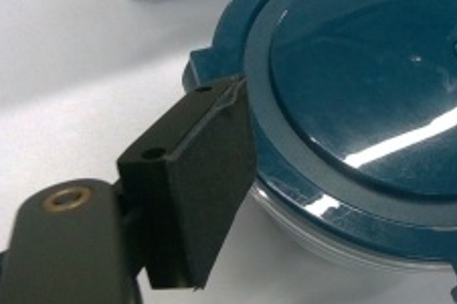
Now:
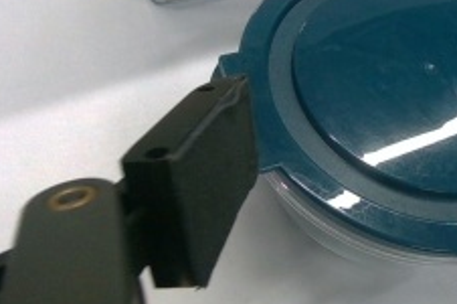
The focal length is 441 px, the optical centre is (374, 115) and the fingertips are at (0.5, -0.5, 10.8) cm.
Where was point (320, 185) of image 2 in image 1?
[297, 190]
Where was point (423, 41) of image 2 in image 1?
[411, 32]
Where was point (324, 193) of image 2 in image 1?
[302, 199]
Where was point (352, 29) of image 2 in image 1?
[335, 20]
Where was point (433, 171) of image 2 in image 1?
[420, 172]
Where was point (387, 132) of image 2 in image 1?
[370, 131]
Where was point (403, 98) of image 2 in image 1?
[388, 93]
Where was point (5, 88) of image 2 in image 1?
out of view
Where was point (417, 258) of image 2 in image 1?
[403, 266]
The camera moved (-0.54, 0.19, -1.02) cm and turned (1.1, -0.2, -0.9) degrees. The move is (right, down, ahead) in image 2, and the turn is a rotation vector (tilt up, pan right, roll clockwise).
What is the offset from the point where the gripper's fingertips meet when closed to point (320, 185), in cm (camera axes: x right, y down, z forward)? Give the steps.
In image 1: (297, 190)
Lens distortion: small
Without the rotation = (297, 190) rotated by (-1.1, 0.2, 0.9) degrees = (297, 197)
Shift in x = 297 - 320 = -23 px
Pixels from centre = 297 - 374 = -77 px
Depth = (focal length * move right - pixels from centre * move ahead) / shift = (441 * (-0.54) - (-77) * (-1.02)) / (-23) = (-238.14 - 78.54) / (-23) = -316.68 / (-23) = 13.8 cm
Right of the camera = (x - centre x) * depth / focal length = (320 - 374) * 13.8 / 441 = -1.7 cm
Down from the camera = (y - centre y) * depth / focal length = (185 - 115) * 13.8 / 441 = 2.2 cm
From the fingertips = (right, down, depth) - fingertips = (-1.7, 2.2, 13.8) - (0.5, -0.5, 10.8) = (-2.2, 2.7, 3.0) cm
Between the fingers? no
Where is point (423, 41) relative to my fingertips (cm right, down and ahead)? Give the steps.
In image 1: (411, 32)
Lens distortion: small
Without the rotation = (411, 32) rotated by (-1.1, 0.2, 0.9) degrees = (414, 41)
Shift in x = 414 - 423 = -9 px, too small to triangulate
Depth by eye ~ 18.8 cm
Right of the camera = (x - centre x) * depth / focal length = (423 - 374) * 18.8 / 441 = 2.1 cm
Down from the camera = (y - centre y) * depth / focal length = (41 - 115) * 18.8 / 441 = -3.2 cm
From the fingertips = (right, down, depth) - fingertips = (2.1, -3.2, 18.8) - (0.5, -0.5, 10.8) = (1.6, -2.7, 8.0) cm
Between the fingers? no
